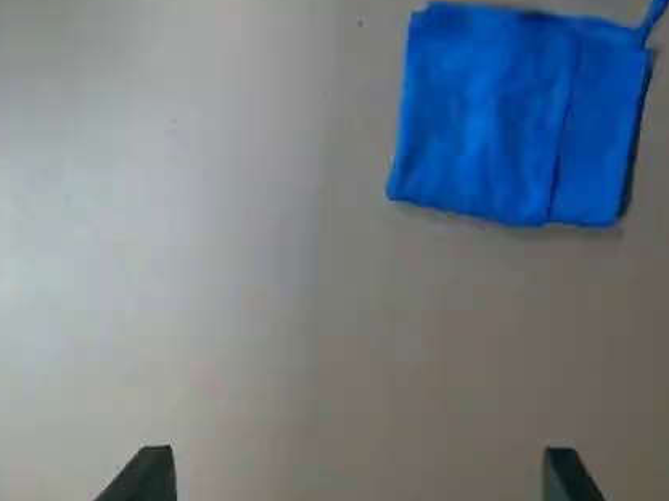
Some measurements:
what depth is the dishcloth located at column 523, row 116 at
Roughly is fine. around 436mm
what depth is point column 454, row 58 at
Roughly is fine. around 432mm
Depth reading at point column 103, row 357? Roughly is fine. around 541mm
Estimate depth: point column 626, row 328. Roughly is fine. around 480mm
